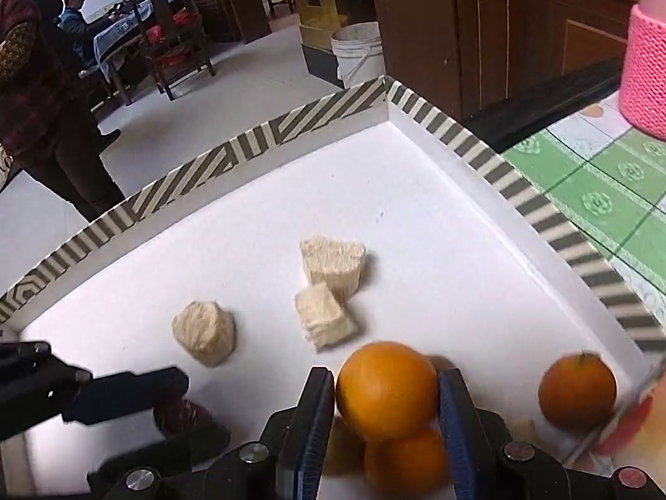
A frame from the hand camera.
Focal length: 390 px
**Question:** To keep a tool well away from the large orange seen at column 388, row 395, on which side of the round orange fruit seen at column 577, row 392 should it wait, left or right in the image?
**Answer:** Right.

**Question:** If a crop box centered on the round orange fruit seen at column 577, row 392 were slid until it was centered on the large orange seen at column 388, row 395, would it slide right or left?
**Answer:** Left.

